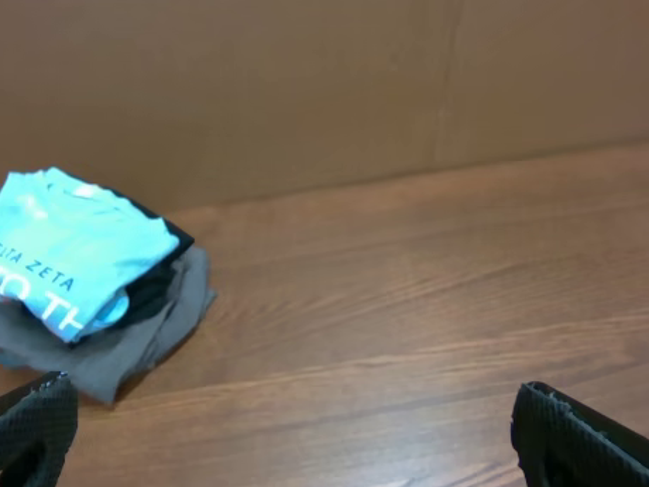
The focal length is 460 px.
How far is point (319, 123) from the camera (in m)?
0.803
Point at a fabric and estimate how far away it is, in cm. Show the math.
Position in the image: (68, 242)
Edge pixels: (35, 313), (103, 189)
Apparent size = √((103 - 35)² + (313 - 189)²) = 141 px
True size ≈ 18.5 cm
Depth = focal length · true size / apparent size = 460 · 18.5 / 141 = 60.4 cm
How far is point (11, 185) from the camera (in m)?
0.589
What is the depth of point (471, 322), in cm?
69.0
